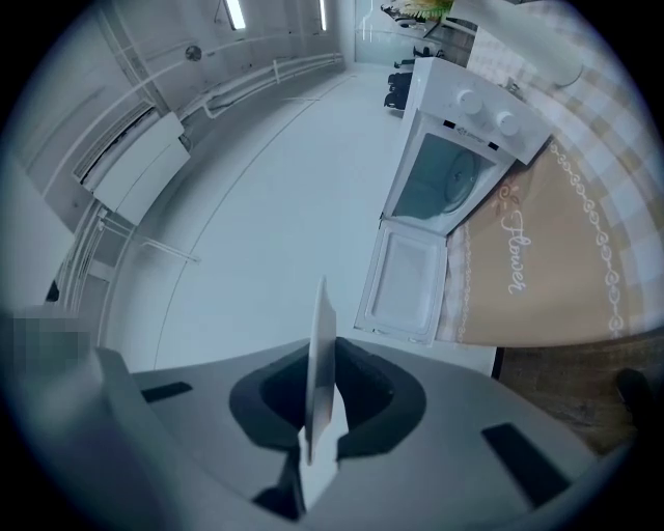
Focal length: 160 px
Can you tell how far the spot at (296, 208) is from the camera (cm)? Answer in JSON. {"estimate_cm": 95.2}
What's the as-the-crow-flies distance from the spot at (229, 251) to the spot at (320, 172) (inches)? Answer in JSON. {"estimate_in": 32.9}
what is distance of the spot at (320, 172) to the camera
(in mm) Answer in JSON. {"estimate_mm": 1067}
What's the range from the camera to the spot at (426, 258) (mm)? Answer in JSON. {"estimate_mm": 445}
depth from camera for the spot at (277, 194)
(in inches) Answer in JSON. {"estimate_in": 39.8}
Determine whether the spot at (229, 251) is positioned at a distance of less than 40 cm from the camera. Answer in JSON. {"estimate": false}
